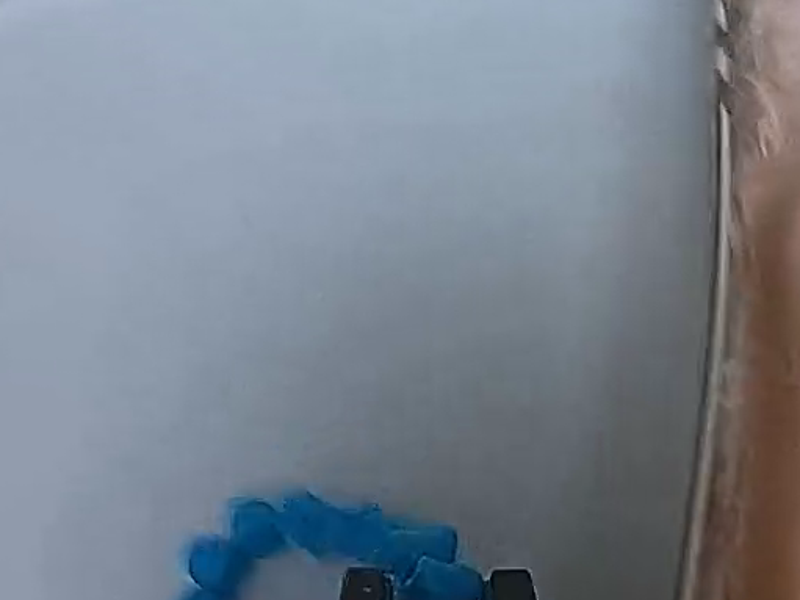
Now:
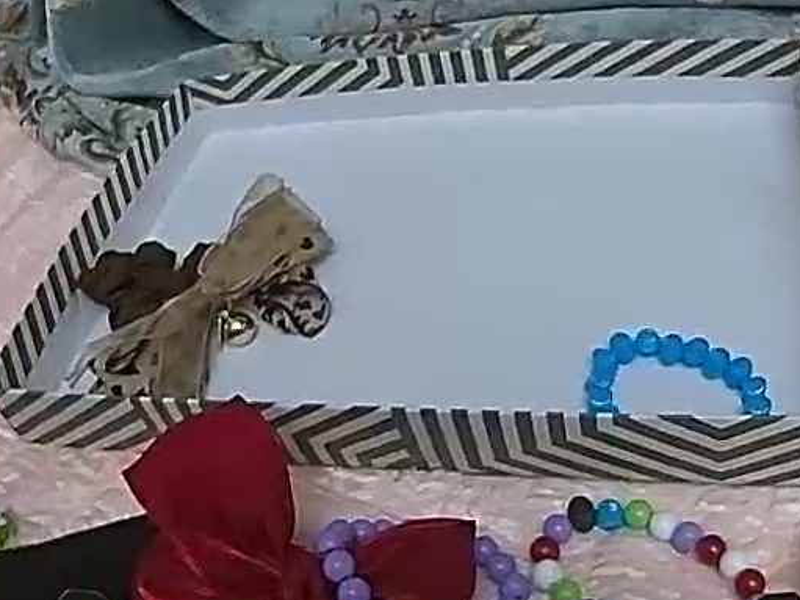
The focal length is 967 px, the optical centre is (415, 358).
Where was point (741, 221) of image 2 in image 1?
[532, 215]
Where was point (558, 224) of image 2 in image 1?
[171, 267]
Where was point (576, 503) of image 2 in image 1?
out of view
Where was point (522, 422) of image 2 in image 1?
out of view
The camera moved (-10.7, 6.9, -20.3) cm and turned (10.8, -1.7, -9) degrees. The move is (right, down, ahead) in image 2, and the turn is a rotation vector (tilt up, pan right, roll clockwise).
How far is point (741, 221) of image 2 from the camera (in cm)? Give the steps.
In image 1: (532, 215)
Lens distortion: too large to triangulate
Depth by eye ≈ 38.7 cm
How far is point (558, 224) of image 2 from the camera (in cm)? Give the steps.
In image 1: (171, 267)
Lens distortion: small
Corrected for the turn = (171, 267) rotated by (-10.8, 1.7, 9) degrees = (205, 415)
Disparity in x = 205 - 558 = -353 px
Pixels from centre = 205 - 415 = -210 px
Depth = (focal length · move right - pixels from centre · move ahead) / disparity = (967 · (-10.7) - (-210) · (-20.3)) / (-353) = (-10346.9 - 4263) / (-353) = -14609.9 / (-353) = 41.4 cm
